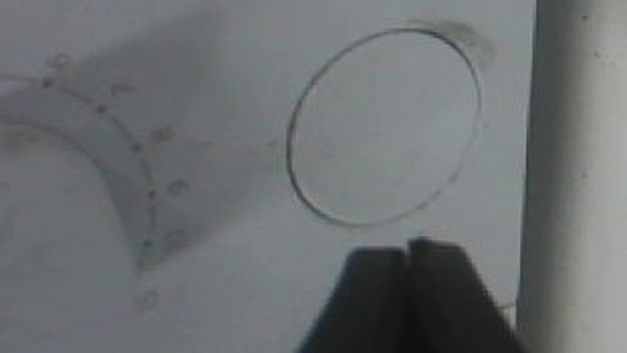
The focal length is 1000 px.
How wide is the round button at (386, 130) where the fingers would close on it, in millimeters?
35 mm.
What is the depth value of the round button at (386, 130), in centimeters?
16.3 cm.
